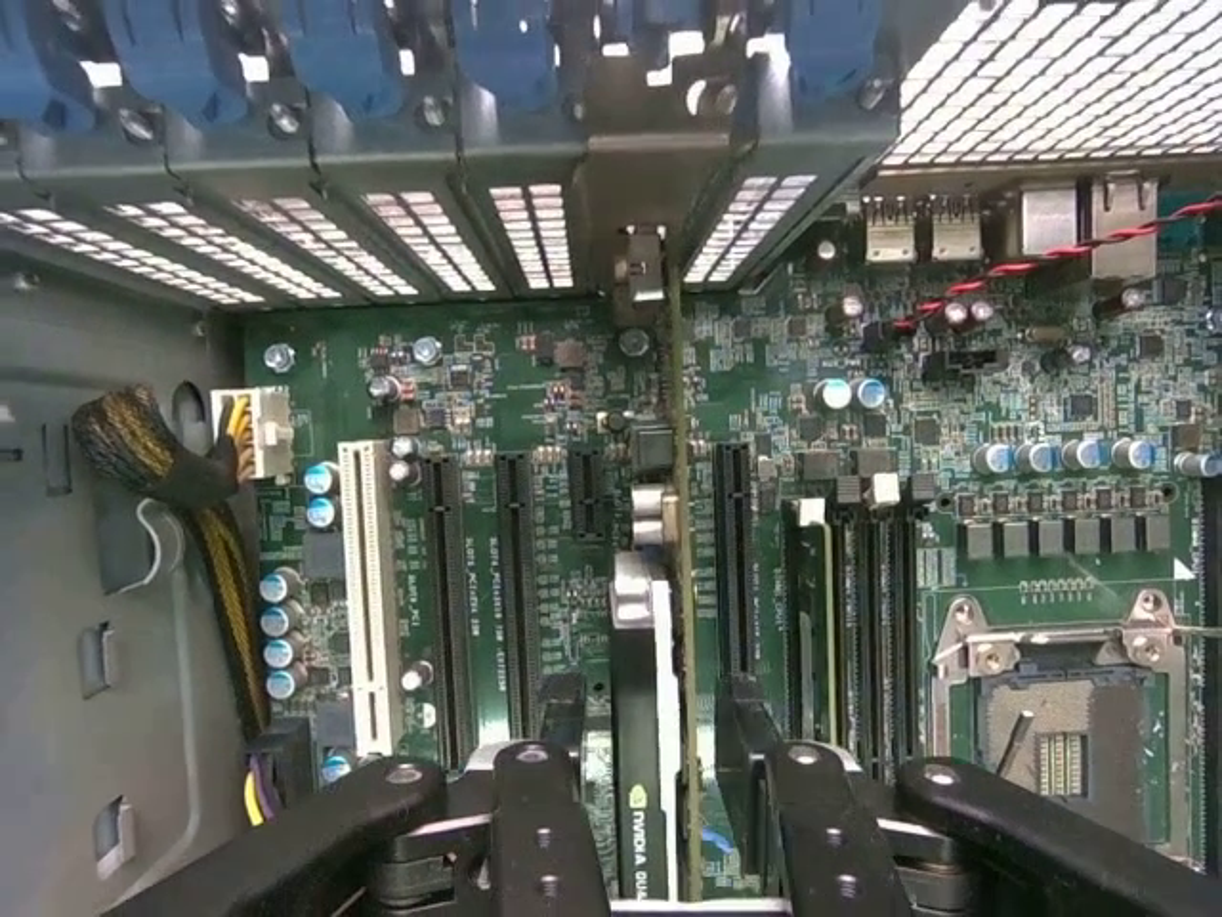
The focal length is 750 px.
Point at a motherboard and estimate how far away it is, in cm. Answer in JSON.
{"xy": [940, 526], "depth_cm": 21.9}
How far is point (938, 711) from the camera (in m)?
0.219
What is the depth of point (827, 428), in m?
0.217
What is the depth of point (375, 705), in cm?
20.6
